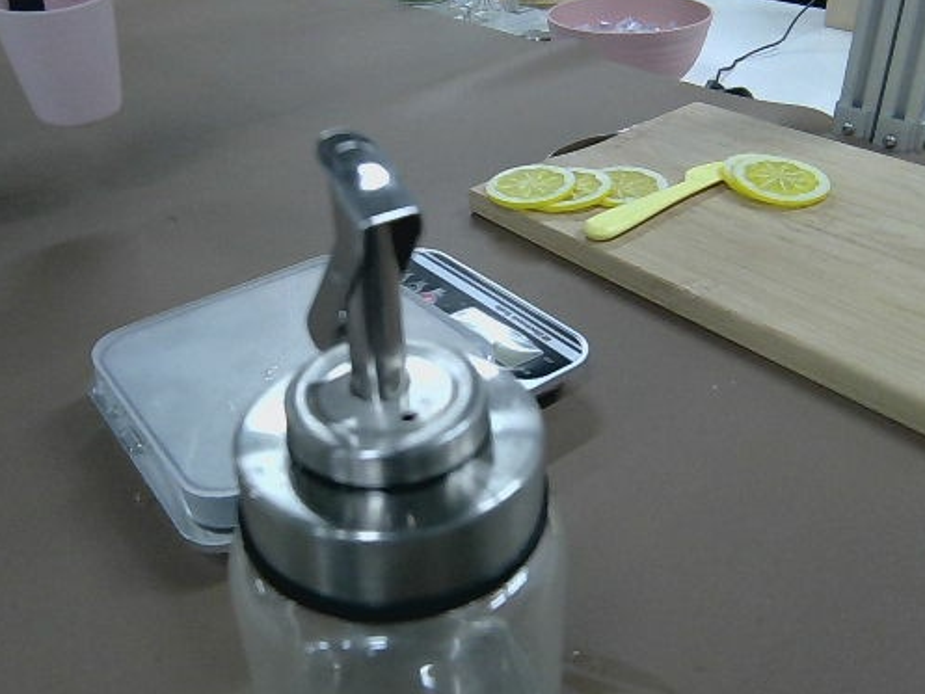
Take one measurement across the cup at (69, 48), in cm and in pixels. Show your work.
True size ~ 6.9 cm
Edge pixels: (8, 55), (115, 43)
Size in the image = sqrt((115 - 8)**2 + (55 - 43)**2) = 108 px
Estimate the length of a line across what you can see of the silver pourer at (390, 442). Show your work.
True size ~ 6.8 cm
Edge pixels: (390, 166), (390, 616)
Size in the image = 616 - 166 = 450 px
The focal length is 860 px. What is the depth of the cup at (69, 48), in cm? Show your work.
Distance from the camera = focal length * true size / size in the image = 860 * 6.9 / 108 = 54.9 cm
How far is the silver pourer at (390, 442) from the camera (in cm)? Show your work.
Distance from the camera = focal length * true size / size in the image = 860 * 6.8 / 450 = 13.0 cm
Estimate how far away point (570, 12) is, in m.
1.093
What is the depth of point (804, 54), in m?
1.169
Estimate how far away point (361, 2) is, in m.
1.124
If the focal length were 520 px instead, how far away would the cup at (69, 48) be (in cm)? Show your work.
Distance from the camera = focal length * true size / size in the image = 520 * 6.9 / 108 = 33.2 cm
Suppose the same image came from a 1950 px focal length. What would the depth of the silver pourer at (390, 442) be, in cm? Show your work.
Distance from the camera = focal length * true size / size in the image = 1950 * 6.8 / 450 = 29.5 cm
